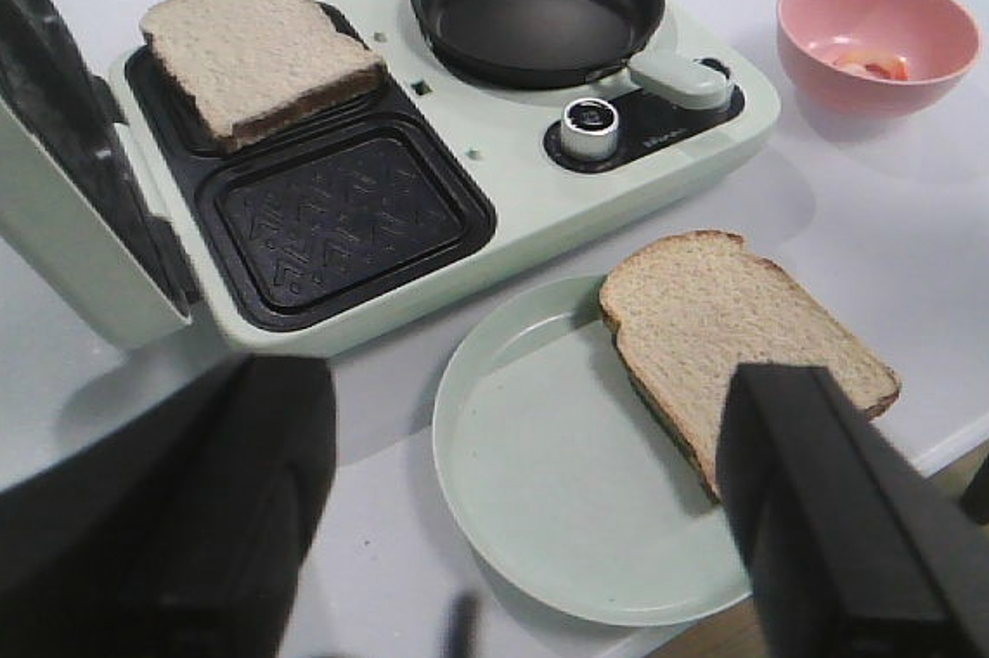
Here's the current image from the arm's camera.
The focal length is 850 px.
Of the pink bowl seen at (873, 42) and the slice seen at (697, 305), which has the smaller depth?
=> the slice
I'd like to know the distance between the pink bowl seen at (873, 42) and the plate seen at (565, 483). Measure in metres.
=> 0.414 metres
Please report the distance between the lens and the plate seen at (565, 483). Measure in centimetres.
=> 40.8 centimetres
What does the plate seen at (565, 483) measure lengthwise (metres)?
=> 0.165 metres
